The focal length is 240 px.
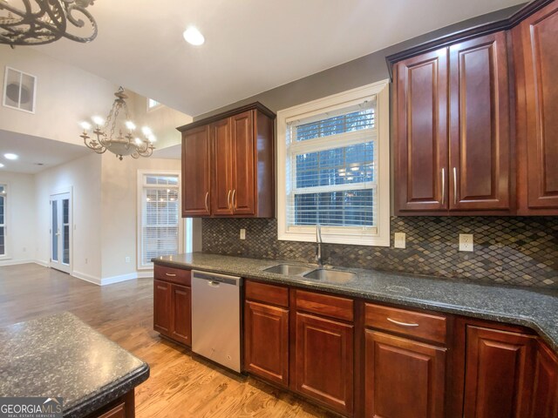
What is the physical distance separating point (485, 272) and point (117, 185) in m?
6.19

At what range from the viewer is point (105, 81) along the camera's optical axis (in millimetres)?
5066

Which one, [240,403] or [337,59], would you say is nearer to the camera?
[240,403]

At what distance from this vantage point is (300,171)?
8.34ft

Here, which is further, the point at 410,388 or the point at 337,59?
the point at 337,59

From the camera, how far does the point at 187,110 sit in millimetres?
3273

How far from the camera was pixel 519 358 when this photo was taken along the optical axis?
111 centimetres

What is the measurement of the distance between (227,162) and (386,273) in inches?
73.9

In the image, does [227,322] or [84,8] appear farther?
[227,322]

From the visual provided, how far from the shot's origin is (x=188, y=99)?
2.95 metres

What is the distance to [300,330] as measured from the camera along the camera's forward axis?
1.72m

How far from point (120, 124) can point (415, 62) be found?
5.98 metres

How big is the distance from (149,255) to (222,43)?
503 cm

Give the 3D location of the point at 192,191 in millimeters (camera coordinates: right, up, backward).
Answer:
(-1059, 218, -2879)

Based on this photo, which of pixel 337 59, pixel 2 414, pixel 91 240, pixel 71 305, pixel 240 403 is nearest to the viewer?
pixel 2 414

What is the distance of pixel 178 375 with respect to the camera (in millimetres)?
2131

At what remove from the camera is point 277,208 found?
2.60 meters

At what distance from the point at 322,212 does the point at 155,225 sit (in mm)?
4634

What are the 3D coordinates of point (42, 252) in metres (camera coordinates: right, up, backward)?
(-7.10, -1.32, -7.07)

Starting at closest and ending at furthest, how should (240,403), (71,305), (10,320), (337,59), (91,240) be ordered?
(240,403) < (337,59) < (10,320) < (71,305) < (91,240)

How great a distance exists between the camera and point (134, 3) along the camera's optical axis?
1614mm

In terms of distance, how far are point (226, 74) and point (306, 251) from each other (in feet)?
6.56

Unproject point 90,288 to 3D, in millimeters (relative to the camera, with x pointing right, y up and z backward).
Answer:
(-3800, -1606, -4746)
